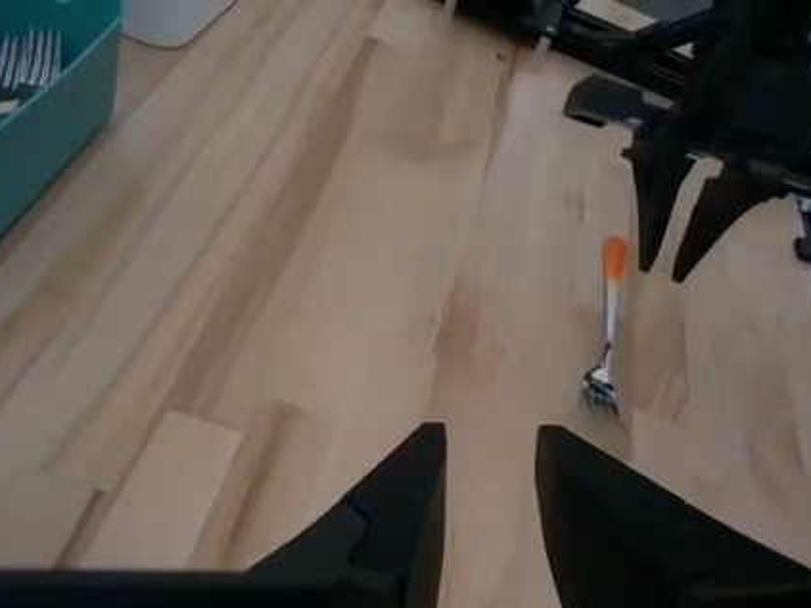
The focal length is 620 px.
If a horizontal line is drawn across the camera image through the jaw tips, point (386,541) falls below it.
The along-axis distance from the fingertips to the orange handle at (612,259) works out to 15.9 inches.
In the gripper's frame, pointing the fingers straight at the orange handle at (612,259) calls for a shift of 5.0 inches to the right and 1.9 inches down.
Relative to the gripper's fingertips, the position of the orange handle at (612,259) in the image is higher.
